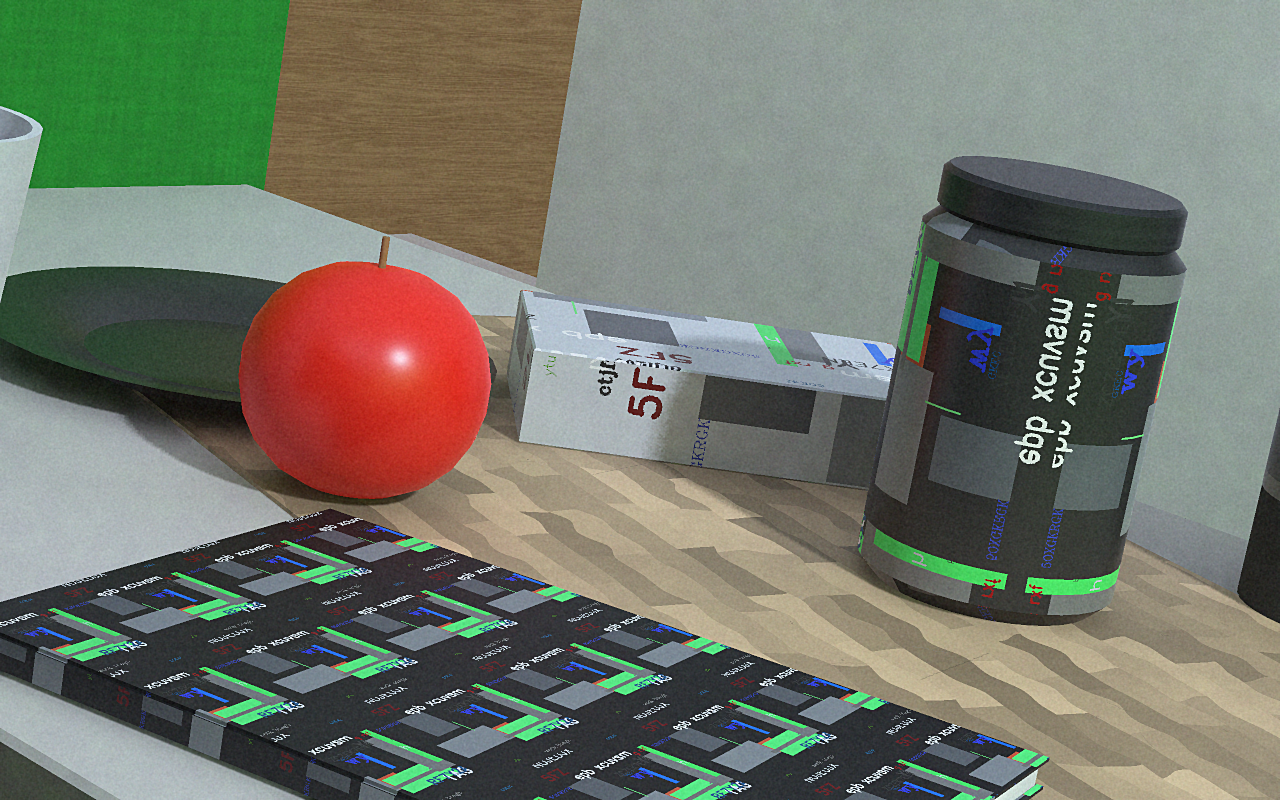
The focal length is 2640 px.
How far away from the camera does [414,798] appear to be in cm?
61.2

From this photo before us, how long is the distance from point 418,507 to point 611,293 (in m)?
0.698

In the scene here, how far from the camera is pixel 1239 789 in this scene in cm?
73.8

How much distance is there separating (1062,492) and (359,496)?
225 mm

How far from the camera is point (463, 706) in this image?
2.207ft

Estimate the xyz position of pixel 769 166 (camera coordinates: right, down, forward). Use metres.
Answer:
(0.072, -0.130, 1.471)

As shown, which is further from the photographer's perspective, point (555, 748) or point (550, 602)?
point (550, 602)

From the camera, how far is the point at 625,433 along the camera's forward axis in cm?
96.6

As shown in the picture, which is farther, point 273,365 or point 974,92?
point 974,92

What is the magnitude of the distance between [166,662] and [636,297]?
2.923 feet

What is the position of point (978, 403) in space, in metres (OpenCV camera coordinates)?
(0.107, 0.001, 0.833)

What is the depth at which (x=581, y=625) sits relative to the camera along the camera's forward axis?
0.749 m

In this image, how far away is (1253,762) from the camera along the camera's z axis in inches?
30.01

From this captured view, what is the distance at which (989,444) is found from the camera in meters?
0.833

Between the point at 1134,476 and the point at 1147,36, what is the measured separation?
509mm

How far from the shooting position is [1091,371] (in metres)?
0.827

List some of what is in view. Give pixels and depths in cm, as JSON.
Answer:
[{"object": "box", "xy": [697, 390], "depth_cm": 96.4}]
